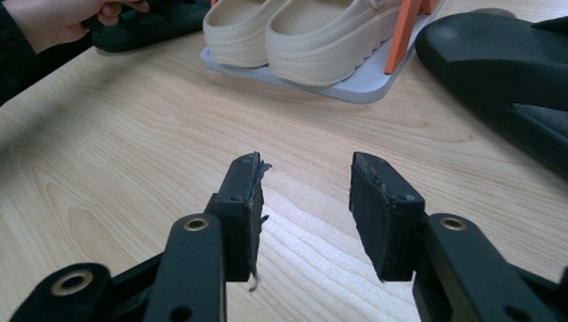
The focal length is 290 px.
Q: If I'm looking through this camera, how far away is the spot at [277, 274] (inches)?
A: The camera is 7.3in from the spot at [277, 274].
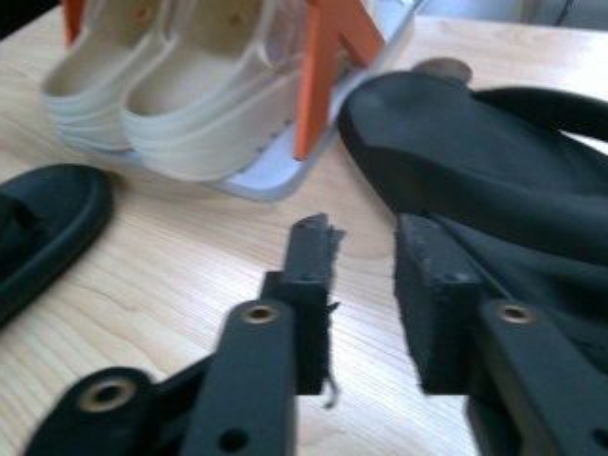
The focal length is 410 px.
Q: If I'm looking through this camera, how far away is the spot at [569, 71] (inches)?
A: The camera is 11.3in from the spot at [569, 71].
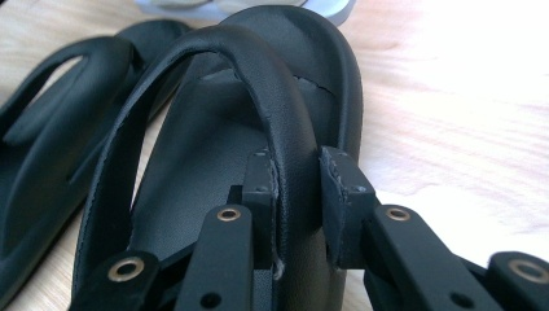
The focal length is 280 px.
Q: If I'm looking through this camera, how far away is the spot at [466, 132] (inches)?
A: The camera is 6.4in from the spot at [466, 132].
